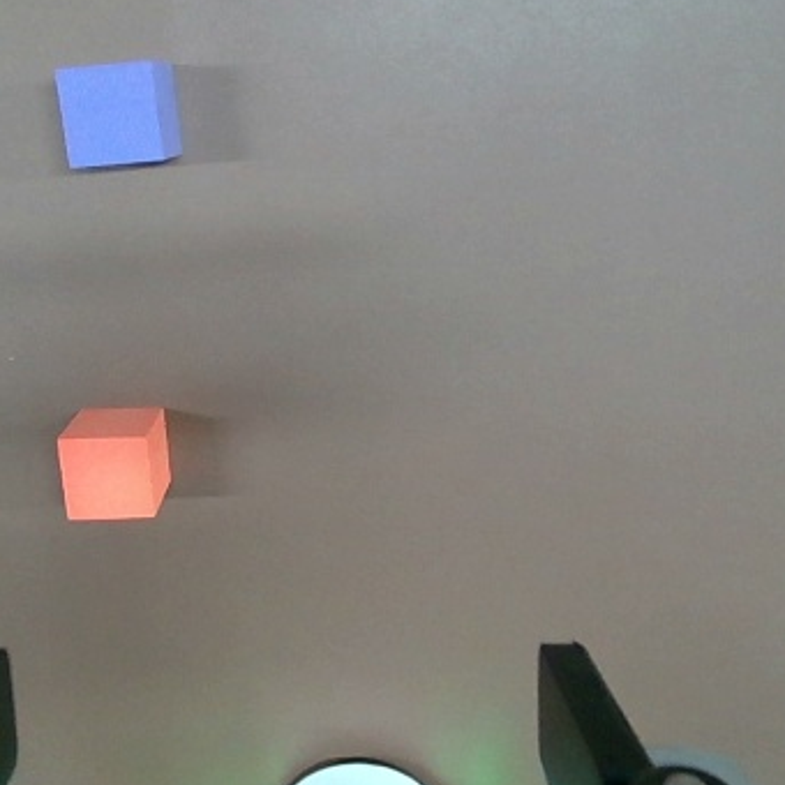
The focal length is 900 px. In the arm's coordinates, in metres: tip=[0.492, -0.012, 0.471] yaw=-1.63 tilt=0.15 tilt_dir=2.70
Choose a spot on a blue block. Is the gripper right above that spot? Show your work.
Blue block: at (116, 107)
Going straight down, the gripper lands at: (351, 250)
Gap right in the picture ≈ -0.141 m
Gap up in the picture ≈ 0.098 m
Picture right, in the arm's axes = (cos(yaw), sin(yaw)) = (cos(-1.63), sin(-1.63)) = (-0.059, -0.998)
Picture up, in the arm's axes = (-sin(yaw), cos(yaw)) = (0.998, -0.059)
Move = gap right · picture right + gap up · picture up = -0.141 · (-0.059, -0.998) + 0.098 · (0.998, -0.059) = (0.106, 0.135) m
Target = tip + move = (0.492, -0.012) + (0.106, 0.135) = (0.598, 0.123) m
Length of the move = √(0.106² + 0.135²) = 0.172 m
Lined up (within 0.02 m)? 0.172 ≥ 0.02, so no
